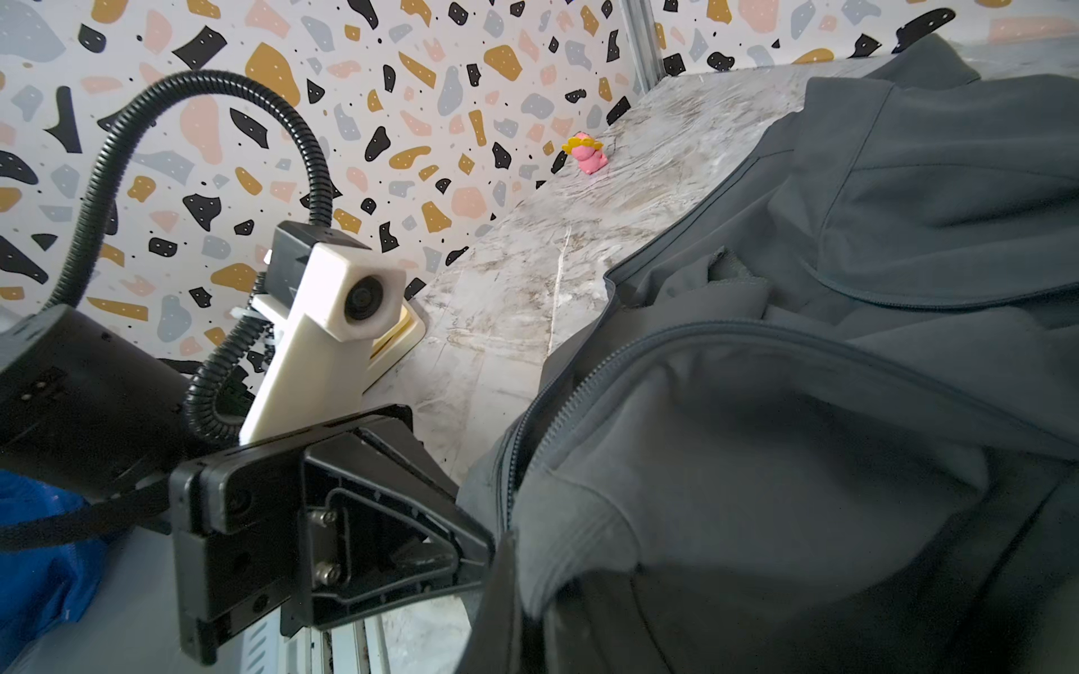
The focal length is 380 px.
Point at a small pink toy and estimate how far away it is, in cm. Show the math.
Location: (582, 146)
Endpoints: (573, 137), (602, 167)
Apparent size = sqrt((602 - 573)^2 + (167 - 137)^2) = 42 px
Physical size: about 5.9 cm
Distance from the camera = focal length * physical size / apparent size = 380 * 5.9 / 42 = 53.4 cm
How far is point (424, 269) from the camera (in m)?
0.662
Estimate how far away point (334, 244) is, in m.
0.146
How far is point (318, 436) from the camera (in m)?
0.151
